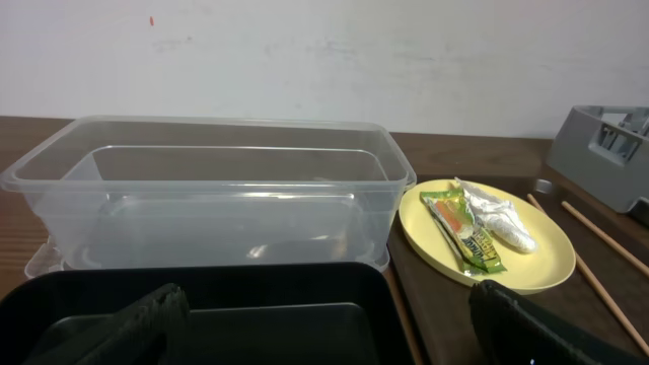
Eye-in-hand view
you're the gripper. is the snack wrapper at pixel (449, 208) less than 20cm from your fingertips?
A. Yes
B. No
B
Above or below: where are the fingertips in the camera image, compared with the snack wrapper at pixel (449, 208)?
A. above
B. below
B
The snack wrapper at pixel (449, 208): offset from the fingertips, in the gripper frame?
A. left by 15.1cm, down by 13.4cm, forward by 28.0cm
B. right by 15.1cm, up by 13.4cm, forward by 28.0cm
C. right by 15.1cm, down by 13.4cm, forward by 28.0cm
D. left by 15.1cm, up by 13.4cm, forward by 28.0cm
C
